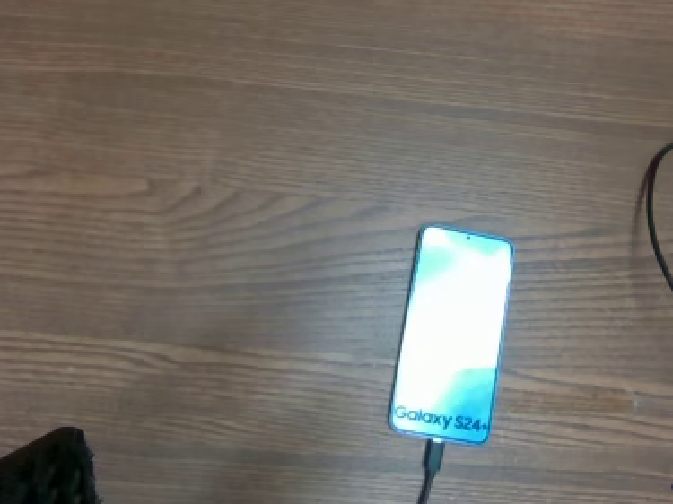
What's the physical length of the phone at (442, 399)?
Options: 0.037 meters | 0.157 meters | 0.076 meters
0.157 meters
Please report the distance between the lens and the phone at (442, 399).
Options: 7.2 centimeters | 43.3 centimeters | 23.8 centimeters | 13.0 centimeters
43.3 centimeters
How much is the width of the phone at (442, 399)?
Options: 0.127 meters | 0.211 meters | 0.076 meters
0.076 meters
